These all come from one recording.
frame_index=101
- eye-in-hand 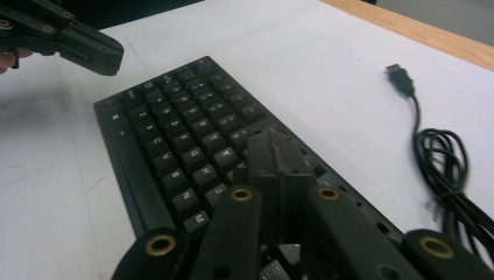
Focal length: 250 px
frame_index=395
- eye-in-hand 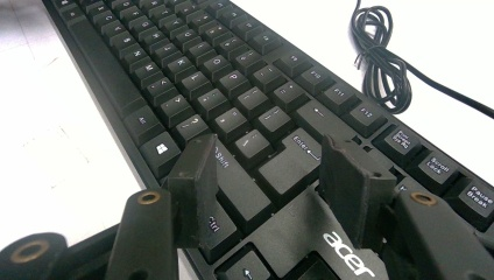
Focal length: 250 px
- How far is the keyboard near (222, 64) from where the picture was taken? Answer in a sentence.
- By my estimate, the keyboard near (222, 64) is 16.2 cm from the camera.
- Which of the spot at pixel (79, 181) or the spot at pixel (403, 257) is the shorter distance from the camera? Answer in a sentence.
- Comparing the spot at pixel (79, 181) with the spot at pixel (403, 257), the nearer to the camera is the spot at pixel (403, 257).
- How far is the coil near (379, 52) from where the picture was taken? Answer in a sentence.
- Measured from the camera, the coil near (379, 52) is 17.9 cm away.
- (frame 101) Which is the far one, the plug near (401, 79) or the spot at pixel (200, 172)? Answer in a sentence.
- Out of the plug near (401, 79) and the spot at pixel (200, 172), the one further from the camera is the plug near (401, 79).
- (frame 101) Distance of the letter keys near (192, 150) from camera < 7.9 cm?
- no
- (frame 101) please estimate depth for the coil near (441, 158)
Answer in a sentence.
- Looking through the camera, the coil near (441, 158) is about 19.0 cm away.
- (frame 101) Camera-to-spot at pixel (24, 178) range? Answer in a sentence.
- The distance between the lens and the spot at pixel (24, 178) is 20.3 cm.
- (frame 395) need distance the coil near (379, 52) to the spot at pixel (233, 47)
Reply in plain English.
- Straight-line distance, the coil near (379, 52) to the spot at pixel (233, 47): 10.3 cm.
